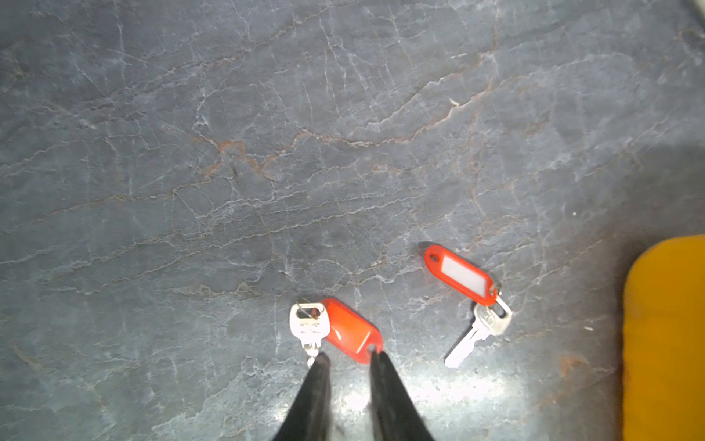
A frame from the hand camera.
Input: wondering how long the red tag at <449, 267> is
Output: 4.9 cm.
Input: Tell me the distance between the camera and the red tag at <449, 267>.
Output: 15.2 cm.
